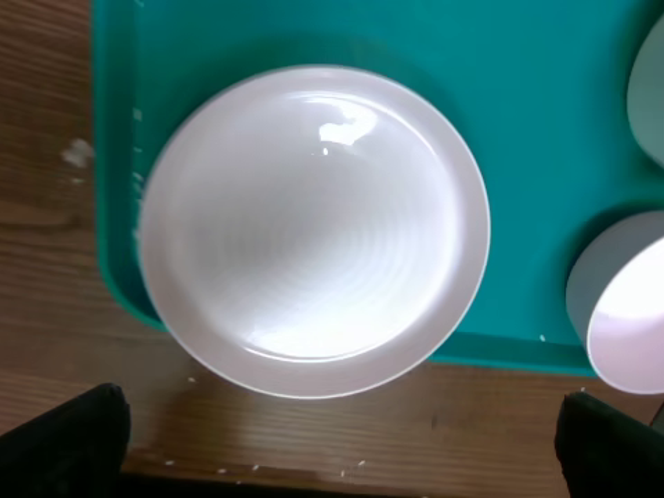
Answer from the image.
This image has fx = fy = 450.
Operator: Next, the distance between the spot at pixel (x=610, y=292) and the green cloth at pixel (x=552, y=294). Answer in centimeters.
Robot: No green cloth in view, so I can't say.
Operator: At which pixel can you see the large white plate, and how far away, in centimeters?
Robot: (x=314, y=227), 25.8 cm
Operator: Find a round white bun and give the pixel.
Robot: This image doesn't seem to have a round white bun in it.
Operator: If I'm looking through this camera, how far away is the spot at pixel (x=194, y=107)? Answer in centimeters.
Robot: The camera is 23.1 cm from the spot at pixel (x=194, y=107).
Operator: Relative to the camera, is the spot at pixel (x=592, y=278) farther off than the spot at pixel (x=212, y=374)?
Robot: No.
